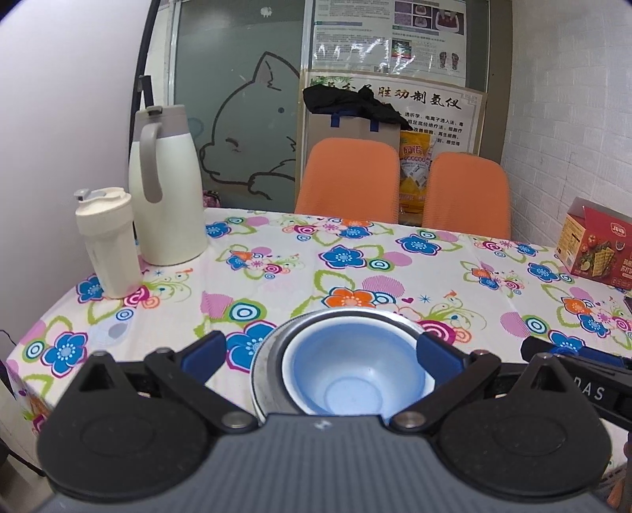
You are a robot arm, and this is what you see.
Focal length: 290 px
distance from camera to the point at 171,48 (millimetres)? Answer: 1255 mm
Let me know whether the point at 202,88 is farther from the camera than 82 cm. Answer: yes
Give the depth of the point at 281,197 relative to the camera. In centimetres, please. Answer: 165.5 cm
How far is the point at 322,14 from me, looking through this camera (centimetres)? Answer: 108.8 cm
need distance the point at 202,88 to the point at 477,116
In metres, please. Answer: 1.525 m
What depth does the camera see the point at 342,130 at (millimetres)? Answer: 1208 mm
